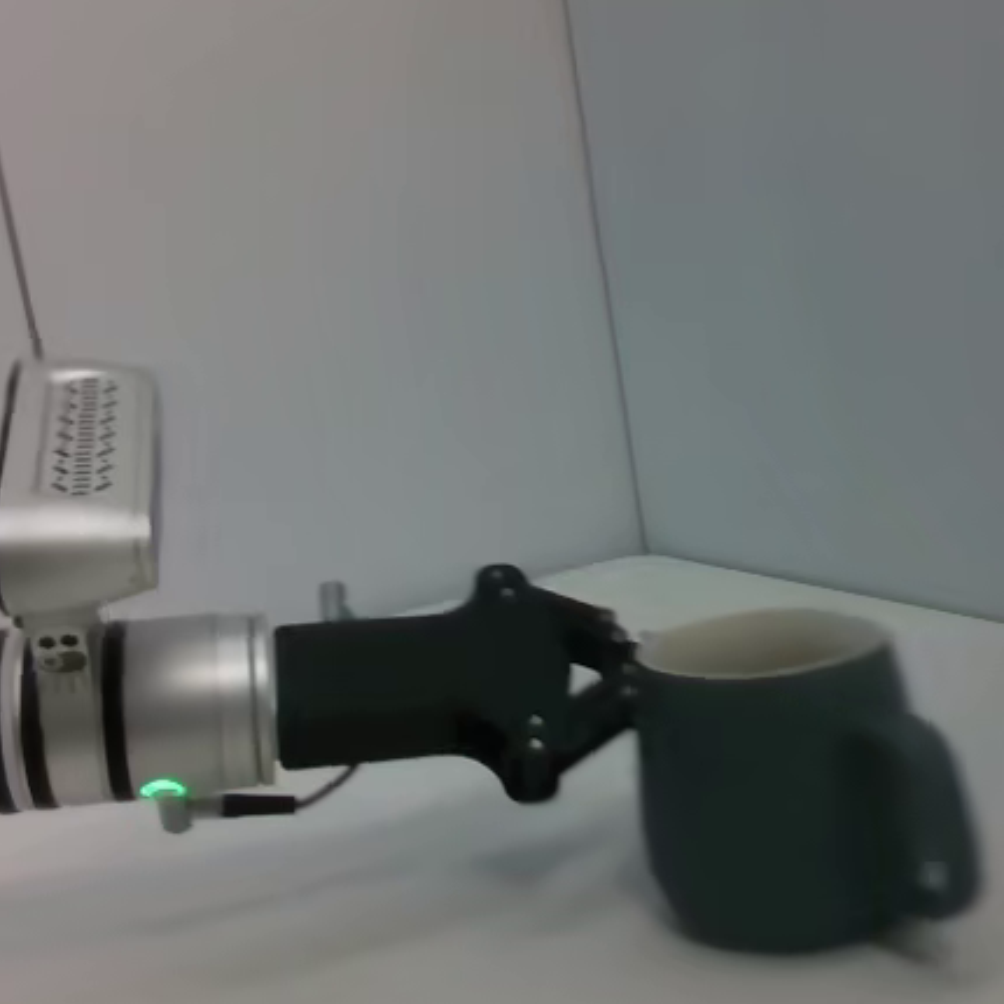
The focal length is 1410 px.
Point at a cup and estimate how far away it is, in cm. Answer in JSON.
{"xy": [804, 804], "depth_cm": 41.9}
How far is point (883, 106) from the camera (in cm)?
73.6
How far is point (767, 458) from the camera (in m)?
0.891
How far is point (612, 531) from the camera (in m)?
1.042
